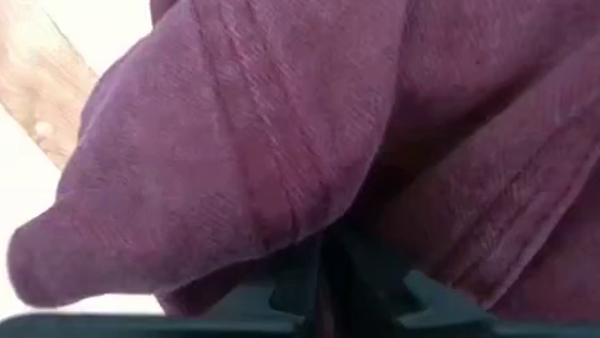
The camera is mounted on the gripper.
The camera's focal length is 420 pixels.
Estimate the camera's range to the spot at 102,233. No need to be exact.
8cm
Find the distance between the spot at 157,145 and the camera. No need to be exact.
8cm
Depth comparison between the spot at 195,110 and the spot at 232,332: which is farther?
the spot at 195,110
How far is the spot at 102,233 to the spot at 195,110? No need to be exact.
3cm
